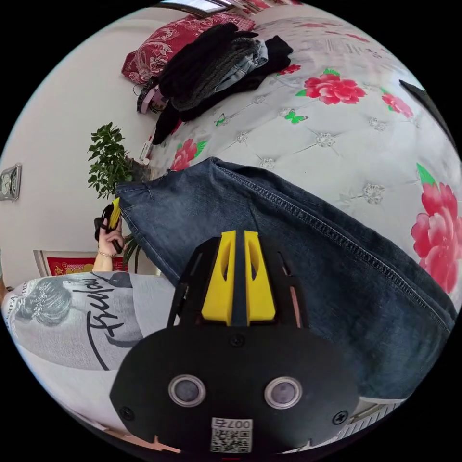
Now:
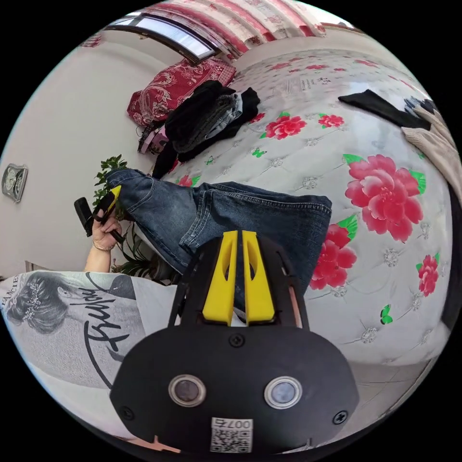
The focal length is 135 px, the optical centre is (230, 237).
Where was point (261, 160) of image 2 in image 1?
[299, 129]
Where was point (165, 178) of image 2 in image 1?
[167, 140]
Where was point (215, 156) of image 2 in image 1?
[229, 114]
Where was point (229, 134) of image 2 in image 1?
[248, 85]
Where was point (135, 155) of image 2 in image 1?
[135, 116]
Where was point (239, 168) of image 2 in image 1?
[263, 136]
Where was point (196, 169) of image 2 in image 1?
[202, 131]
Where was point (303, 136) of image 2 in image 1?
[364, 111]
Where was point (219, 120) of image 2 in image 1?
[234, 67]
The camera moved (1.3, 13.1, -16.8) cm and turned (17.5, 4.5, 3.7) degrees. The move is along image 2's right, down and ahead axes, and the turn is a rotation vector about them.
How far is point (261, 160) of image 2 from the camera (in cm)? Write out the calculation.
In image 1: (299, 129)
Lens distortion: too large to triangulate
Estimated depth ≈ 54.3 cm
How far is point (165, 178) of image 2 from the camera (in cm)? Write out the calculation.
In image 1: (167, 140)
Lens distortion: too large to triangulate
Estimated depth ≈ 124.0 cm
